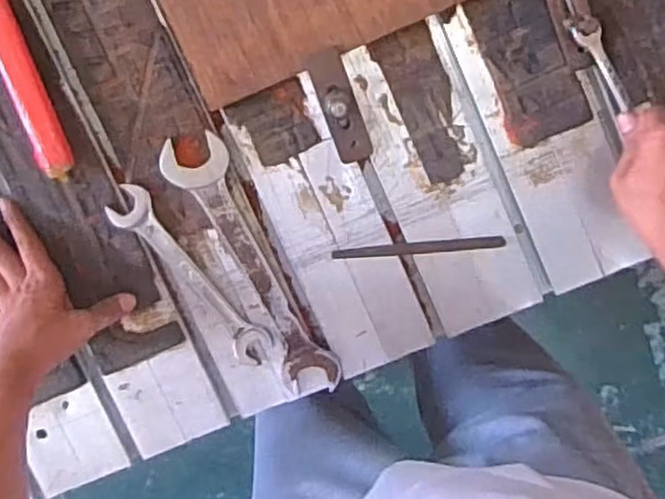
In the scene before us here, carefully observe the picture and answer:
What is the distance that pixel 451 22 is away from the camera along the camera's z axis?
0.567 metres

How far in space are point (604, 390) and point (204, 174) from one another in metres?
1.173

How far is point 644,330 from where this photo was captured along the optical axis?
4.851 ft

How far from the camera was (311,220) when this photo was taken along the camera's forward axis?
0.614 meters

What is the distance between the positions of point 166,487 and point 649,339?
40.59 inches

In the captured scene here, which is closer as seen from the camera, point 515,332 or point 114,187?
point 114,187

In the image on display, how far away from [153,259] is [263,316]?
0.109 m

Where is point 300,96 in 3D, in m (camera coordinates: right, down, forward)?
(-0.027, -0.131, 0.578)

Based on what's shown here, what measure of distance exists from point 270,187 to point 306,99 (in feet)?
0.275

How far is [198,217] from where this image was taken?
0.612 metres

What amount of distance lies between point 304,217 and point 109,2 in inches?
9.72

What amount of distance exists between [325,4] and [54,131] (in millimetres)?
249

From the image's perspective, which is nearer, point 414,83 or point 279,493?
point 414,83

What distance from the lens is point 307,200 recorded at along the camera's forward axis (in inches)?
23.94

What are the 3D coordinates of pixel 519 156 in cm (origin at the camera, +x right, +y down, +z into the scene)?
(15.8, -8.2, 59.8)

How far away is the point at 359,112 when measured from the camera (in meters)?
0.581

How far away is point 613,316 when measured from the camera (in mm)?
1510

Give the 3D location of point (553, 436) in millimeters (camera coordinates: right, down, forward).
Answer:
(192, 157, 660)

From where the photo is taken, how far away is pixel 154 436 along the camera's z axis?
2.211 feet

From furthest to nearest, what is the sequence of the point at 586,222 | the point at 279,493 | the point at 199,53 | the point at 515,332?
the point at 515,332, the point at 279,493, the point at 586,222, the point at 199,53

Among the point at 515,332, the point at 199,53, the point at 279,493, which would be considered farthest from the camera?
the point at 515,332

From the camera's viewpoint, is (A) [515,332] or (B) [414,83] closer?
(B) [414,83]

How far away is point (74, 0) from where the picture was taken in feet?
1.813
